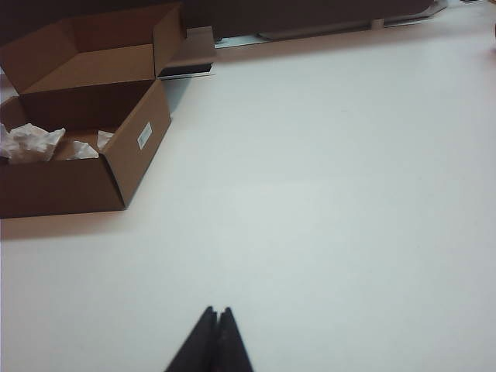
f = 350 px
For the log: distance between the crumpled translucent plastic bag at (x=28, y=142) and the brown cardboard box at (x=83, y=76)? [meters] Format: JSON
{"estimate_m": 0.153}

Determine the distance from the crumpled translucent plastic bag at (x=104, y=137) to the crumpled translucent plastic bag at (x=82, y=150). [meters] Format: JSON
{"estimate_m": 0.032}

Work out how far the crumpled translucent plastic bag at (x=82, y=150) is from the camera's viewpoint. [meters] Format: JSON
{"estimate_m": 0.362}

